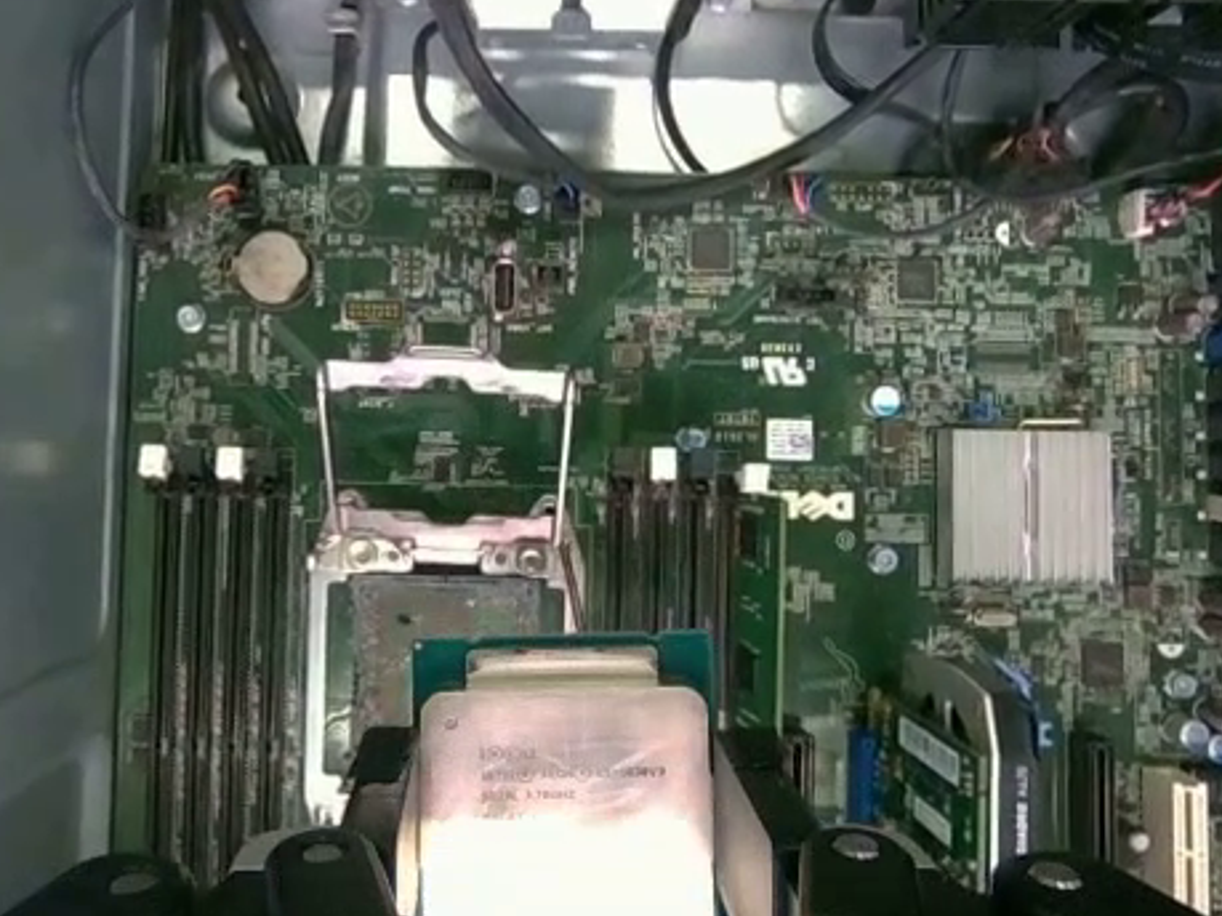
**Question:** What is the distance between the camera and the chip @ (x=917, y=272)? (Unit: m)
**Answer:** 0.297m or so.

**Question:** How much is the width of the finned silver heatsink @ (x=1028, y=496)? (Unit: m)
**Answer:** 0.045m, roughly.

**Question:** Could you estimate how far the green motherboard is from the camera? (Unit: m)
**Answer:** I'd estimate 0.294m.

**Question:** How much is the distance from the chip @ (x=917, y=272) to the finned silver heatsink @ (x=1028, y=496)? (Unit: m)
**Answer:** approx 0.068m

